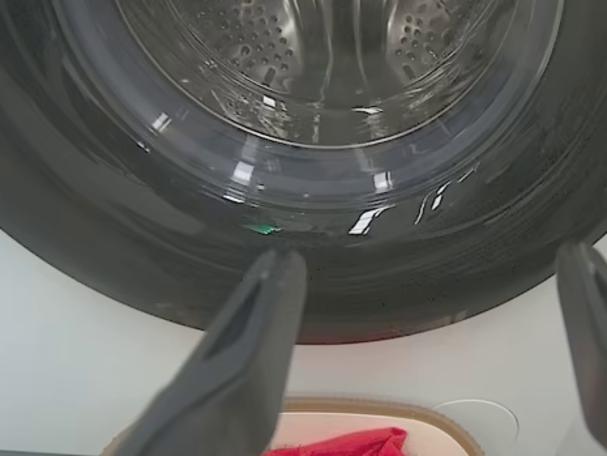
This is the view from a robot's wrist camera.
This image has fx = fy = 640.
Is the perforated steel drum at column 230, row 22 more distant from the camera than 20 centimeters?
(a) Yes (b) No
(a) Yes
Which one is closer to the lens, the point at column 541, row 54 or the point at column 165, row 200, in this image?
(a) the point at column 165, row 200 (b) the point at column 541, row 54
(b) the point at column 541, row 54
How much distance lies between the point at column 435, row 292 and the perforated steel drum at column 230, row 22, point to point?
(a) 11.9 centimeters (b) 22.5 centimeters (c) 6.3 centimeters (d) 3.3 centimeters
(b) 22.5 centimeters
